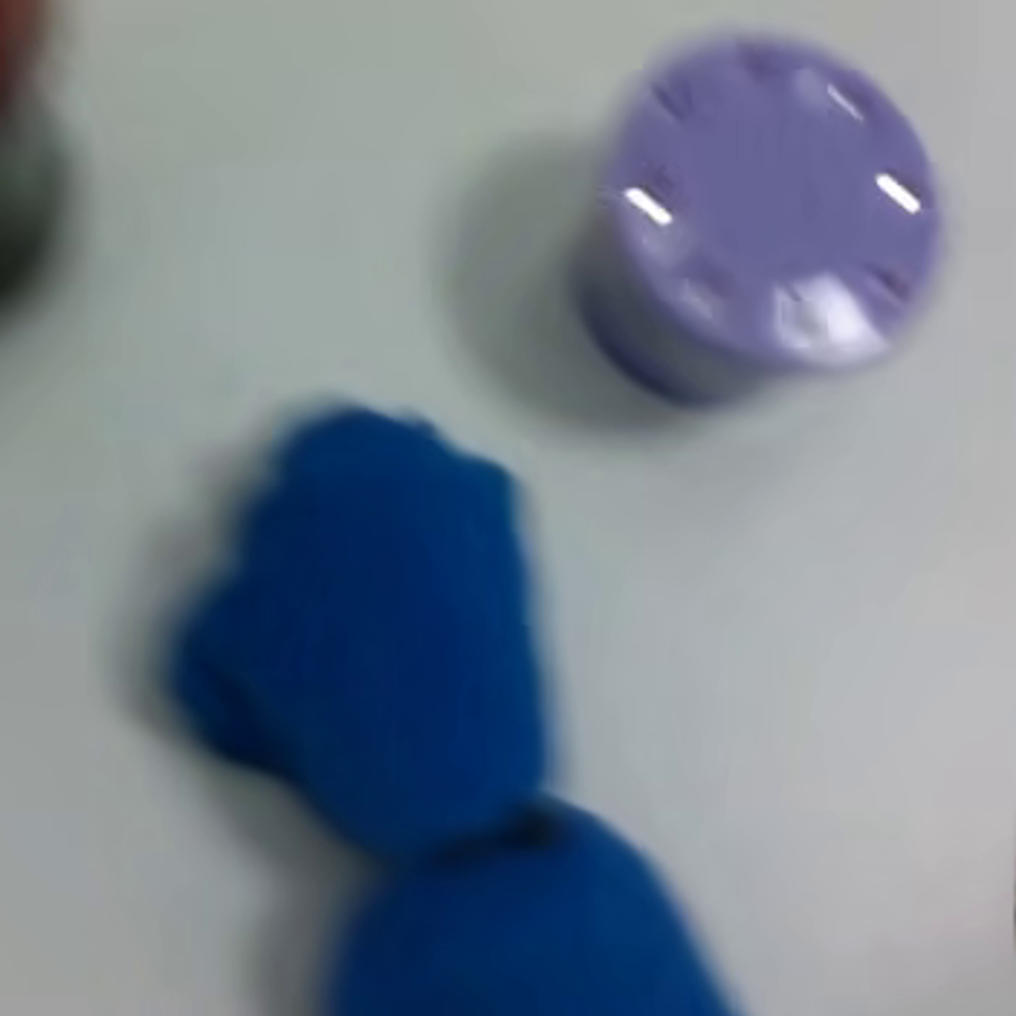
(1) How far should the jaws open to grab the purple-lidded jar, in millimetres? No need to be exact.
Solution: 75 mm
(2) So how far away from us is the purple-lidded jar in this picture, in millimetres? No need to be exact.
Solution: 382 mm
